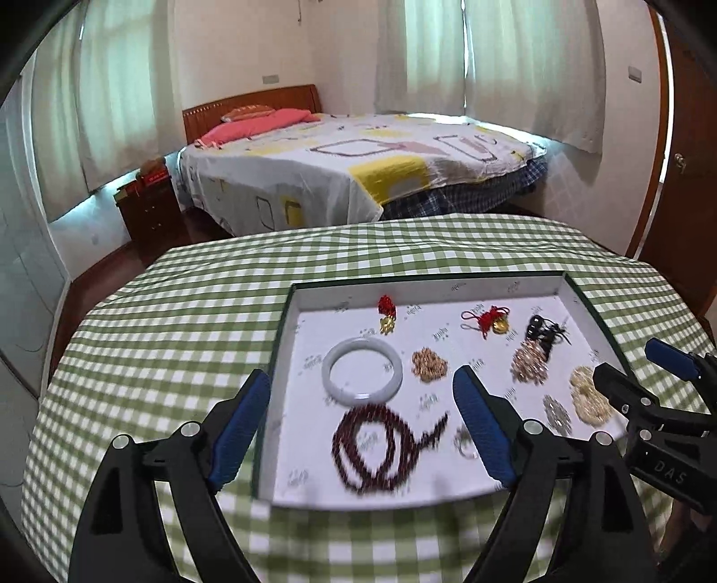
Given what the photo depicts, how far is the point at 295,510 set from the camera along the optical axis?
0.15 metres

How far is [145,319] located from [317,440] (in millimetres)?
310

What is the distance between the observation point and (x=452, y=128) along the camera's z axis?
46.28 inches

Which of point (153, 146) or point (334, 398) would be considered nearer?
point (334, 398)

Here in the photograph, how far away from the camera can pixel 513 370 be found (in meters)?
0.22

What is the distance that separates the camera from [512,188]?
1045 mm

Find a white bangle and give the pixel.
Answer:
[332,381]

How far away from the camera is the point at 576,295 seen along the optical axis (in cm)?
25.2

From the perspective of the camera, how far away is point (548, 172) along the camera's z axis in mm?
1244

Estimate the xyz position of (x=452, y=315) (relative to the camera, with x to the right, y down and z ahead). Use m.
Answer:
(0.095, 0.016, 0.279)

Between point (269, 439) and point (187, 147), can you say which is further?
point (187, 147)

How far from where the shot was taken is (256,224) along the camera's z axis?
34.80 inches

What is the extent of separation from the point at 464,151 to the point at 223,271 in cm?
86.4

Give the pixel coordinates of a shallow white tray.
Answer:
(426,280)

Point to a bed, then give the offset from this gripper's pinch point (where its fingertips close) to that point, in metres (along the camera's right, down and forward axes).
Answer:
(359,171), offset (-0.006, -0.287, 0.367)

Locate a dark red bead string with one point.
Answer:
(345, 449)

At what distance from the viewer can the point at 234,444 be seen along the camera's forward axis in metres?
0.07

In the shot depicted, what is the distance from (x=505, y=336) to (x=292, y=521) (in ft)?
0.83

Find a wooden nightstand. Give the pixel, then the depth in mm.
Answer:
(150, 211), 1441 mm

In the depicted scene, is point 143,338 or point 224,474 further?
point 143,338

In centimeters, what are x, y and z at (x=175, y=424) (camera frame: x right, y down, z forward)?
(-17.3, 11.6, 19.3)

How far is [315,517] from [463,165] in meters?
0.85

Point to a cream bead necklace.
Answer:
[589, 395]
